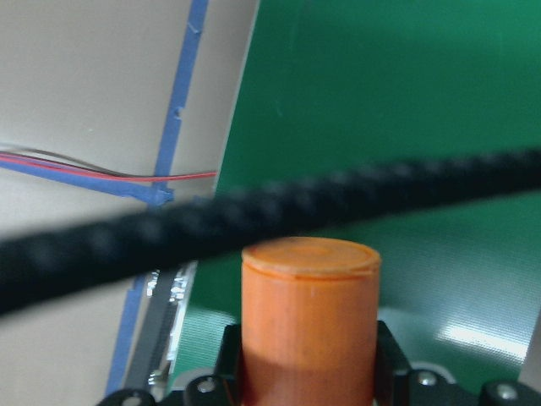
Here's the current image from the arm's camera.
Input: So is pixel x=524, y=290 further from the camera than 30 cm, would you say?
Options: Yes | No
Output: No
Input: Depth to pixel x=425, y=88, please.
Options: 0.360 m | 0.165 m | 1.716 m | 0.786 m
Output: 0.165 m
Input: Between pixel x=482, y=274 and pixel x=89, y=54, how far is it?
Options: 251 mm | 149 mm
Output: 251 mm
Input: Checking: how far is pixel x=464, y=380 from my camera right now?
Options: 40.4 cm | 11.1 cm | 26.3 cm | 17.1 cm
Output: 17.1 cm
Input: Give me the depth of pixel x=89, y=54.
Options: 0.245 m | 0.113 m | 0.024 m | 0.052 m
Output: 0.245 m
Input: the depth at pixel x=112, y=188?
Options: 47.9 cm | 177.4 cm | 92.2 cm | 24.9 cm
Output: 24.9 cm
